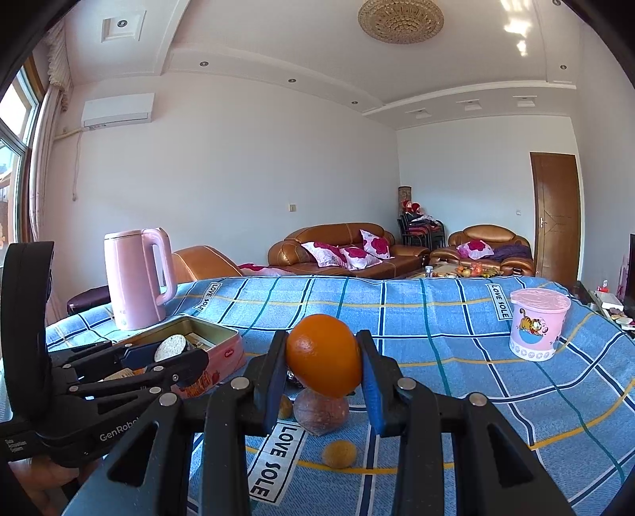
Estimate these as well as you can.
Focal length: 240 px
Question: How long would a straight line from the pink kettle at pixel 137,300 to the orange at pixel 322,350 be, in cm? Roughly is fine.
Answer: 51 centimeters

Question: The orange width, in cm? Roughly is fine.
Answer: 3 centimeters

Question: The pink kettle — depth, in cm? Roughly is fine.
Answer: 41 centimeters

